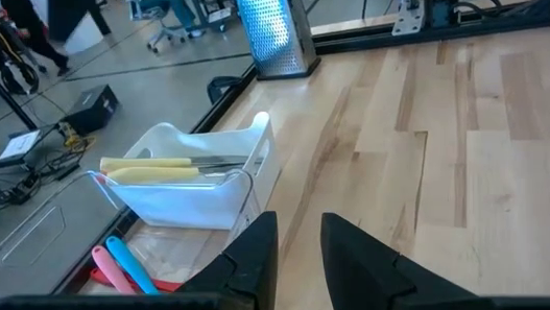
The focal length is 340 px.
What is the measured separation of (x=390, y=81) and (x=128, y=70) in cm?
426.1

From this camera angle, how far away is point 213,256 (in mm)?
376

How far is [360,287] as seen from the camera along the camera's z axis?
2.82 inches

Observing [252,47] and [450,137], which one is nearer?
[450,137]

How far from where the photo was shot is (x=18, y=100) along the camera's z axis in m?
3.451

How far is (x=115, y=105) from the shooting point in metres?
3.381

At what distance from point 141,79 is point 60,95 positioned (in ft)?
3.452

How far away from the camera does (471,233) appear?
0.310m

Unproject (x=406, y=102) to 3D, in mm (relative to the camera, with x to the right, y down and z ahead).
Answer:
(194, -77, 505)

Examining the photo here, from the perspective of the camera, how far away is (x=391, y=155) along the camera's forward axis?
42.4 centimetres

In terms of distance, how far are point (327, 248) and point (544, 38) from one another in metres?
0.627

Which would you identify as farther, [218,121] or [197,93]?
[197,93]

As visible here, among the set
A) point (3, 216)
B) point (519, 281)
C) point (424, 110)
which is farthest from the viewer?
point (3, 216)

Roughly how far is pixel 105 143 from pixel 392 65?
8.972ft

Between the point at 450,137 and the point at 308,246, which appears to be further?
the point at 450,137

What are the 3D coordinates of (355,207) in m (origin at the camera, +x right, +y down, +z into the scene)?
(0.089, 0.058, 0.375)

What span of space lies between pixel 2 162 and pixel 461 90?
342.7cm

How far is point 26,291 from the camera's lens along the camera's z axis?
1.169 ft

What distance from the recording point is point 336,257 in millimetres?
87

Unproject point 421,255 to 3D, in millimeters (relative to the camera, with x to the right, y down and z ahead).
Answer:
(134, 92, 307)

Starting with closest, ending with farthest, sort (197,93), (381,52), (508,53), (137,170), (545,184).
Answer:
(545,184) → (137,170) → (508,53) → (381,52) → (197,93)

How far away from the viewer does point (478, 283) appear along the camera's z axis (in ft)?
0.898

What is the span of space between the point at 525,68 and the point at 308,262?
0.423 meters
